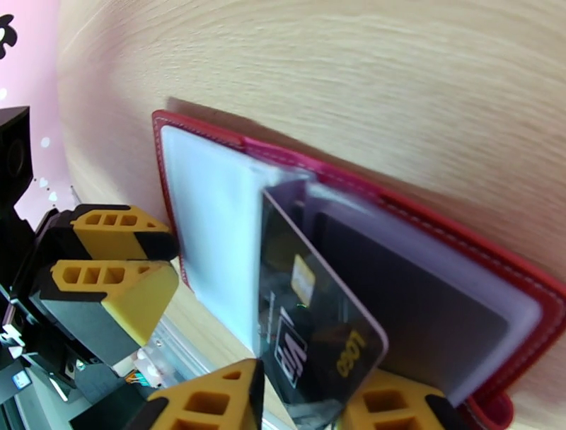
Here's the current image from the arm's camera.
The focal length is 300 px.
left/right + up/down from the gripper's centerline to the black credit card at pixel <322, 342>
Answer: Just 0 cm to the right and 3 cm up.
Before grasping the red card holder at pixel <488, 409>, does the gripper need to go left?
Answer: no
